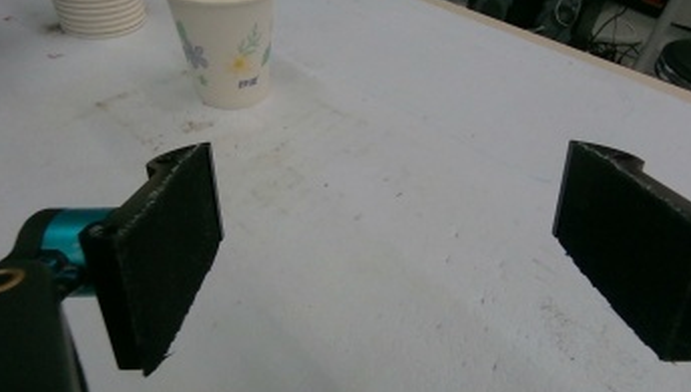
Of point column 517, row 294 and the single cup at column 221, row 35, the one farther from the camera is the single cup at column 221, row 35.
Measured point to point, point column 240, row 290 and the single cup at column 221, row 35 are 0.162 m apart.
The camera sees point column 252, row 105 at a depth of 0.323 m.
Checking point column 240, row 290 against point column 250, row 85, the farther from the camera turns out to be point column 250, row 85.
As far as I can tell, point column 175, row 167 is 0.090 m from the camera.
